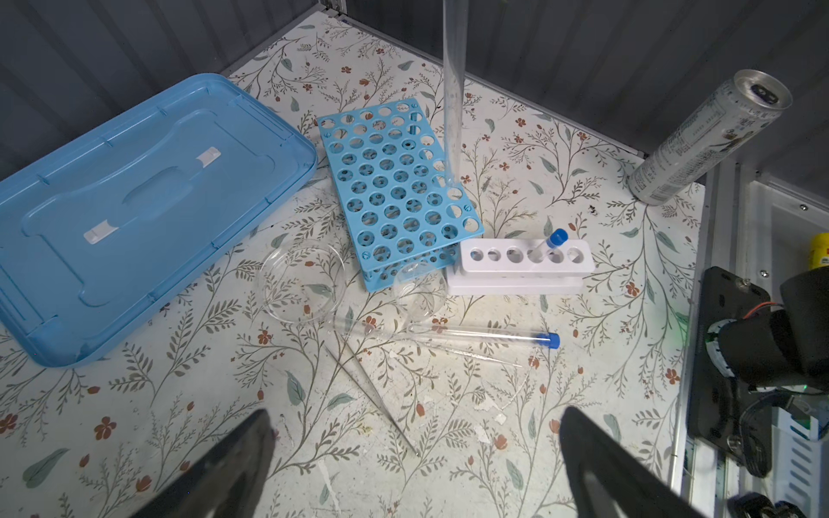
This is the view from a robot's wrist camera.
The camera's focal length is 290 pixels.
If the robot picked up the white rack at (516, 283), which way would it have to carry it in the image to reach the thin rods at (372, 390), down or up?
down
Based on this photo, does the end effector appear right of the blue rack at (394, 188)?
Yes.
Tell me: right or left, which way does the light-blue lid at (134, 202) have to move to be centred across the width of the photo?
right
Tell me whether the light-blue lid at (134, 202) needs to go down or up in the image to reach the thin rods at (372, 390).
down
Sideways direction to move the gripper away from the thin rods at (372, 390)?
right
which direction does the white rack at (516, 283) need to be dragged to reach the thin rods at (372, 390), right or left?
left
